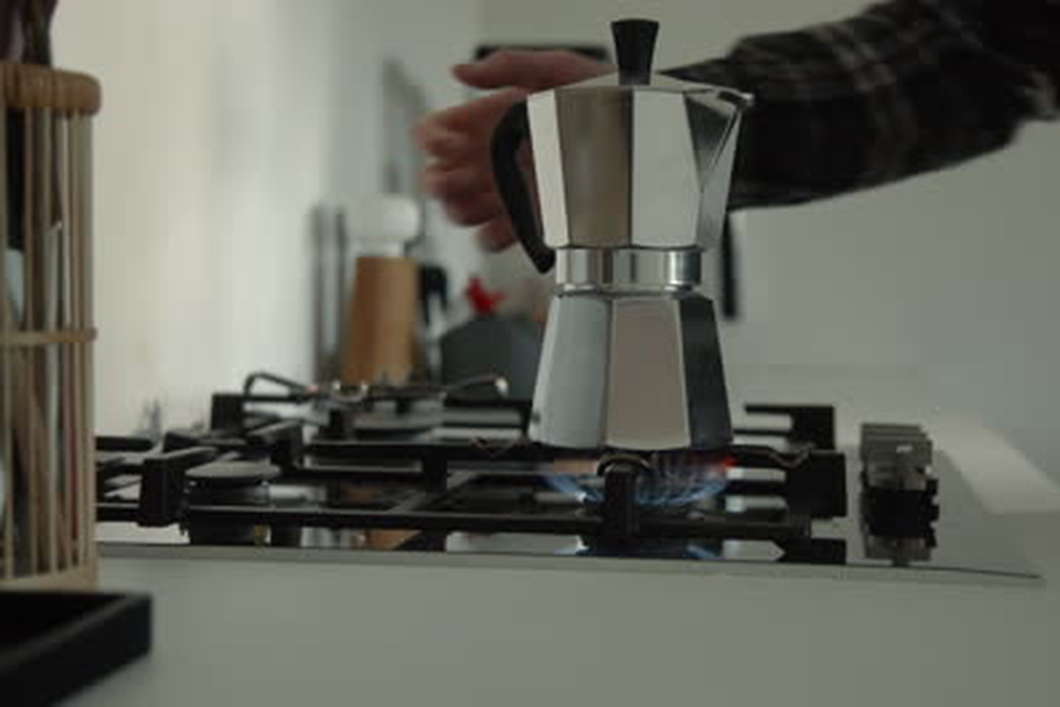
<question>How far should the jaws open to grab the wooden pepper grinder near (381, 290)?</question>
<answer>About 5.7 centimetres</answer>
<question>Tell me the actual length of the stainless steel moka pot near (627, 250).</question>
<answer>About 22.7 centimetres</answer>
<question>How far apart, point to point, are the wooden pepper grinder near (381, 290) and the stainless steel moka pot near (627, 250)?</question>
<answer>About 82.3 centimetres</answer>
